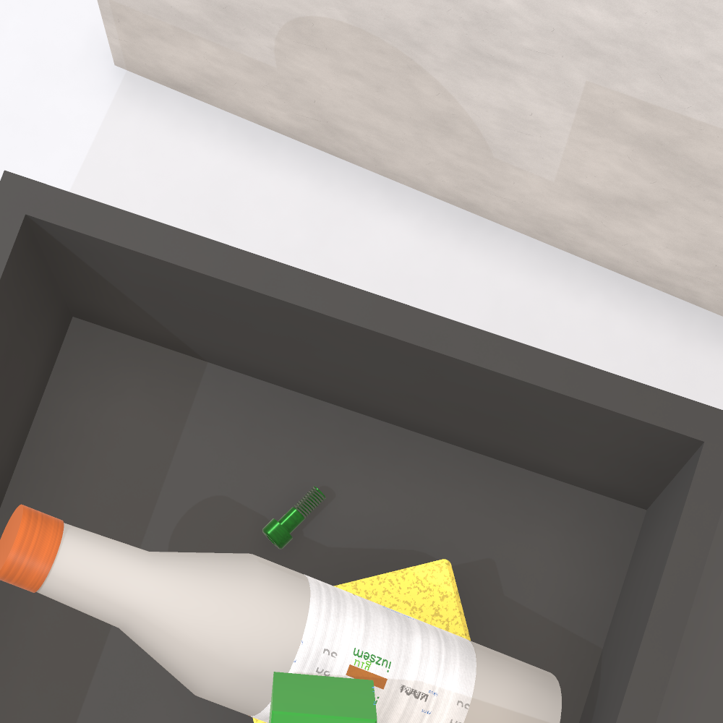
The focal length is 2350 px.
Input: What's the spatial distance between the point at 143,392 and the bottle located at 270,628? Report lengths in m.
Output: Approx. 0.185 m.
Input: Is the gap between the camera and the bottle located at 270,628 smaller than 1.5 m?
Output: Yep.
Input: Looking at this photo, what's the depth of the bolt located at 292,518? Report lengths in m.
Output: Approx. 1.033 m.
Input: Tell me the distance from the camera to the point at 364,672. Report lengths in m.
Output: Approx. 0.916 m.
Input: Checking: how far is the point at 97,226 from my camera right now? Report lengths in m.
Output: Approx. 0.898 m.
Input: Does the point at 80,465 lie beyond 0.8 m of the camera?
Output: Yep.
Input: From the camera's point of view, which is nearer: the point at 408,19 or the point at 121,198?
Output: The point at 408,19.
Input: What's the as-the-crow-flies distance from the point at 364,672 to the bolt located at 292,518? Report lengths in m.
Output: Approx. 0.131 m.
